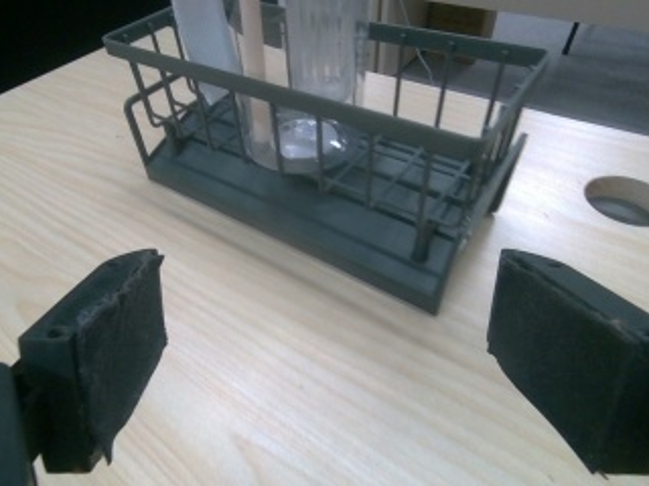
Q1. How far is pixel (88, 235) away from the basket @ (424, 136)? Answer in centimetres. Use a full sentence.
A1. The real-world distance between pixel (88, 235) and the basket @ (424, 136) is approximately 22.8 centimetres.

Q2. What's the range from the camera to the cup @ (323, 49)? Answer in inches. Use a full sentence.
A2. The camera is separated from the cup @ (323, 49) by 8.0 inches.

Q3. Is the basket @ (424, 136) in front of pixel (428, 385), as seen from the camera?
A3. Yep.

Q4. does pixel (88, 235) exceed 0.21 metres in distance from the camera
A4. Yep.

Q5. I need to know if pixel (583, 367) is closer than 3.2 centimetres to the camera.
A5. Nope.

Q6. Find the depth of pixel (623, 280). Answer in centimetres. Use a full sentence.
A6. Pixel (623, 280) has a depth from the camera of 25.4 centimetres.

